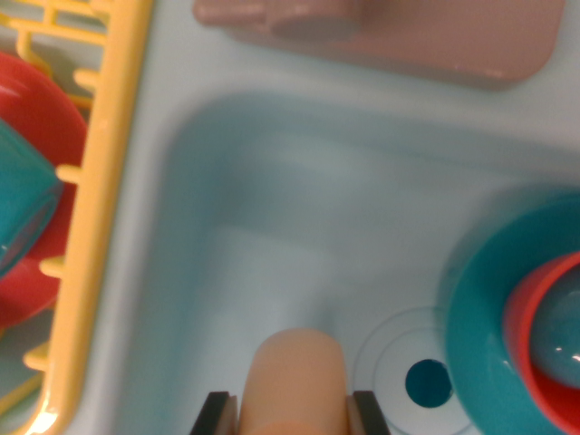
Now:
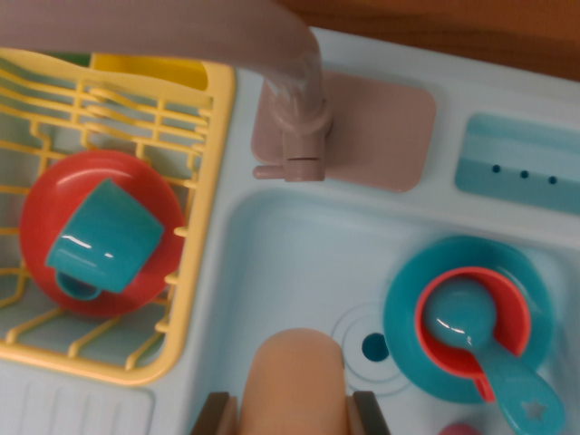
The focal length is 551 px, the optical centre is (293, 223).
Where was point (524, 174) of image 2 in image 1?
out of view
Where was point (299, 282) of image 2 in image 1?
[301, 274]
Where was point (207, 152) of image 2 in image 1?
[114, 14]
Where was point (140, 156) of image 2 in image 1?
[24, 55]
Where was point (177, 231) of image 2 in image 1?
[62, 172]
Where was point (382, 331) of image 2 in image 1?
[443, 356]
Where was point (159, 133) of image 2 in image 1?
[54, 12]
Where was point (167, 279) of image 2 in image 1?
[45, 267]
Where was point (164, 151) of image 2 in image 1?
[72, 54]
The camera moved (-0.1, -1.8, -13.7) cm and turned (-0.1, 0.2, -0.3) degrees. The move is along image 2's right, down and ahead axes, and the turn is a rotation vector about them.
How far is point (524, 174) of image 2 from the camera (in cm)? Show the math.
Match in image 1: out of view, so can't triangulate
Depth ≈ 31.6 cm
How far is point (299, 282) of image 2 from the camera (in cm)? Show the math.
Match in image 1: (301, 274)
Lens distortion: small
With the camera's turn undone = (301, 274) rotated by (0.1, -0.2, 0.3) degrees = (299, 273)
Parallax in y = 273 - 282 = -9 px, too small to triangulate
Depth ≈ 34.5 cm
